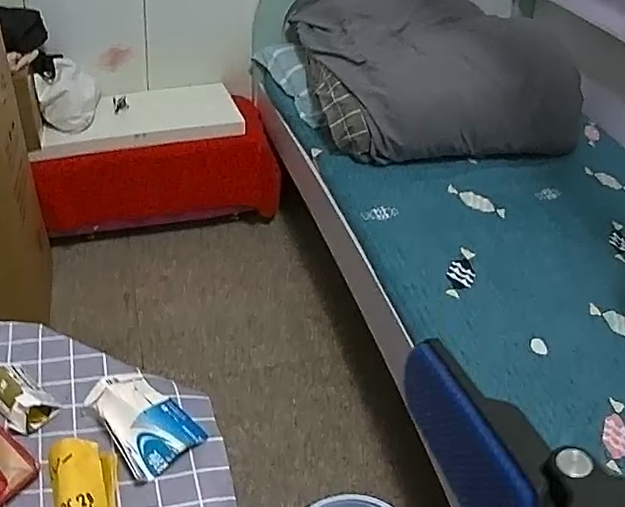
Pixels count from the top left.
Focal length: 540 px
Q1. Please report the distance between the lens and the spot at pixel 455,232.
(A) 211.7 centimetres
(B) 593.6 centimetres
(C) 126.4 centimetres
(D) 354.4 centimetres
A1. C

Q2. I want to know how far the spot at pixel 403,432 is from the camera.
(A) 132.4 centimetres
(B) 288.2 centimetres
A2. A

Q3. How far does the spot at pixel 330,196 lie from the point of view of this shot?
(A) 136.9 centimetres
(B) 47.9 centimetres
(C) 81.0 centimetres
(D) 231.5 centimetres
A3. A

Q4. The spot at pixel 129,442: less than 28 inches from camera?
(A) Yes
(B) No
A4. A

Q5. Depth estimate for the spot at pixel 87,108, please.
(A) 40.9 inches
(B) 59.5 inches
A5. B

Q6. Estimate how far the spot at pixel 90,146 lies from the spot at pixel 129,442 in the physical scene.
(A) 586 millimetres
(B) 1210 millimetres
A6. B

